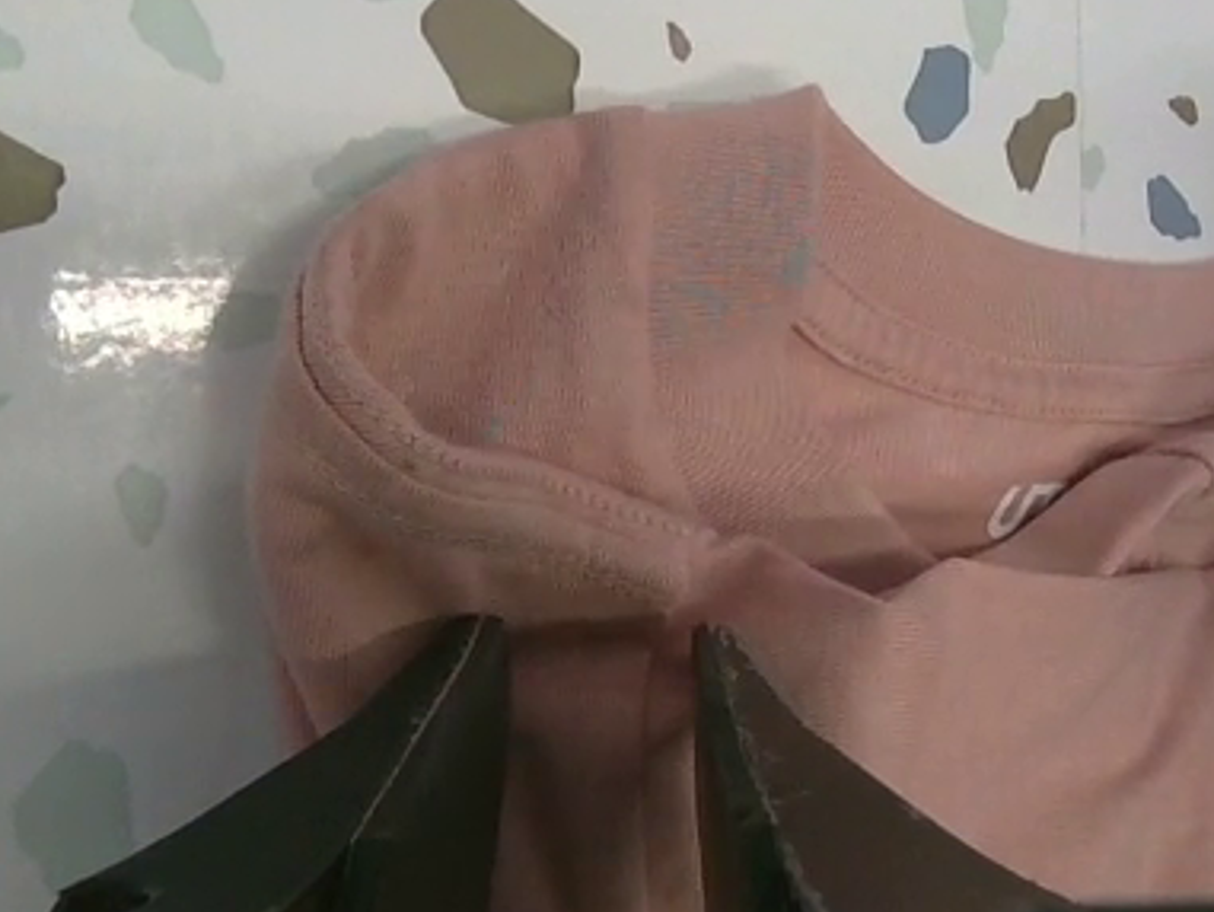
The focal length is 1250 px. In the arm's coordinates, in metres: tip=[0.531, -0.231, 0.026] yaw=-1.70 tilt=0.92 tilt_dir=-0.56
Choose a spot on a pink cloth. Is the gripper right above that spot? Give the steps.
Pink cloth: at (632, 374)
Spot straight below the gripper: (593, 645)
Offset right in the picture ~ 0.007 m
Offset up in the picture ~ 0.032 m
Picture right, in the arm's axes = (cos(yaw), sin(yaw)) = (cos(-1.70), sin(-1.70)) = (-0.129, -0.992)
Picture up, in the arm's axes = (-sin(yaw), cos(yaw)) = (0.992, -0.129)
Move = offset right * picture right + offset up * picture up = 0.007 * (-0.129, -0.992) + 0.032 * (0.992, -0.129) = (0.031, -0.011) m
New position = tip + move = (0.531, -0.231) + (0.031, -0.011) = (0.562, -0.242) m
Distance to move = sqrt(0.031**2 + (-0.011)**2) = 0.033 m
Lined up (within 0.02 m)? 0.033 >= 0.02, so no
